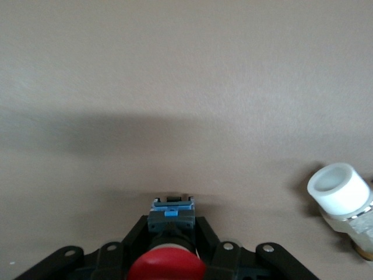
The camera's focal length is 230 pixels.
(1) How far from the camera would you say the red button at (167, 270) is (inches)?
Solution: 4.0
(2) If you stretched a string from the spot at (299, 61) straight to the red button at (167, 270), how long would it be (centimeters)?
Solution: 17.2
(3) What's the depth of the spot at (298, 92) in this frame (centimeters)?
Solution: 17.9
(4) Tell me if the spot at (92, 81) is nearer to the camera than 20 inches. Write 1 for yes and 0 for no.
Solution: 1
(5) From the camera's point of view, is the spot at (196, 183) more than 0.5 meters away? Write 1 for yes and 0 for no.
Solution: 0
